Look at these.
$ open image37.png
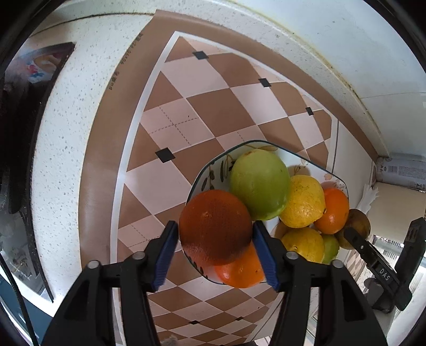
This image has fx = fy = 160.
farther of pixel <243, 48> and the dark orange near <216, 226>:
pixel <243, 48>
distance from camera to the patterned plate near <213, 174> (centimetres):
14.2
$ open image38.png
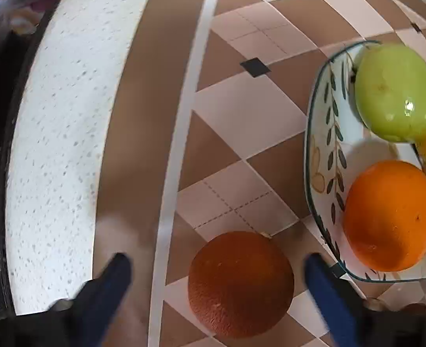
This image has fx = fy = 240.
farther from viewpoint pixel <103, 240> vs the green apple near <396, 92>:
pixel <103, 240>
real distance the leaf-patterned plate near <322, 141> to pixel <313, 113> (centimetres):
1.8
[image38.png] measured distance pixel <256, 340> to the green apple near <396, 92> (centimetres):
17.9
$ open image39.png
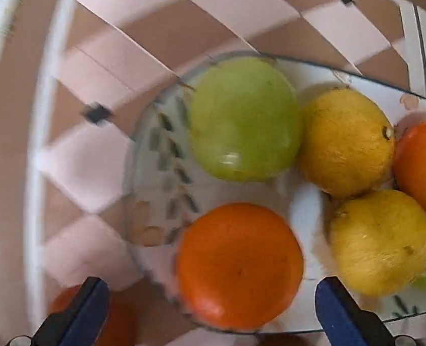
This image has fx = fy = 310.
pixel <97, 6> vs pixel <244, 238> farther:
pixel <97, 6>
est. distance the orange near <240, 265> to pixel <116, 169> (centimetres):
9.5
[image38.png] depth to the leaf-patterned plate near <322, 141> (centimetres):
12.2
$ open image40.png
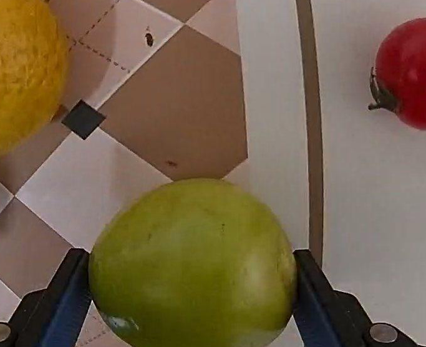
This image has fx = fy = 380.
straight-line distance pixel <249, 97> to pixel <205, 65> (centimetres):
1.8
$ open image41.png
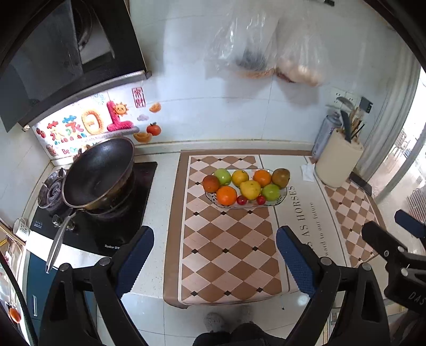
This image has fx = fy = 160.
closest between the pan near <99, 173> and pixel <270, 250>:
pixel <270, 250>
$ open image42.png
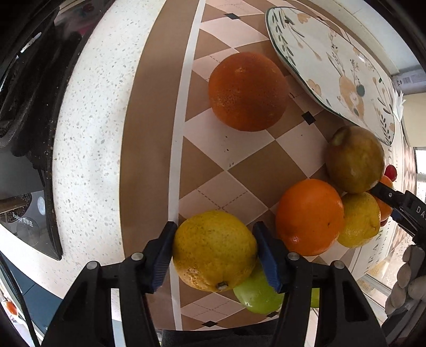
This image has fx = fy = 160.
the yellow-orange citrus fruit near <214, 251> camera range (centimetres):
7.9
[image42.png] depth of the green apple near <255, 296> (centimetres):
9.3
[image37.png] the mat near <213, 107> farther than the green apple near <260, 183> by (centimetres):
3.9
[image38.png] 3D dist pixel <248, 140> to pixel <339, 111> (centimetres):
6.0
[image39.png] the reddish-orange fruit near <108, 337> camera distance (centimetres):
13.1
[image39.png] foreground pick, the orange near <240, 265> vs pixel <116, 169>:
orange near <240, 265>
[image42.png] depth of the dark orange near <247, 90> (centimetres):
7.6
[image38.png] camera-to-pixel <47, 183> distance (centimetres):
13.7
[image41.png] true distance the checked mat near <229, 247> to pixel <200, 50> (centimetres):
59.5
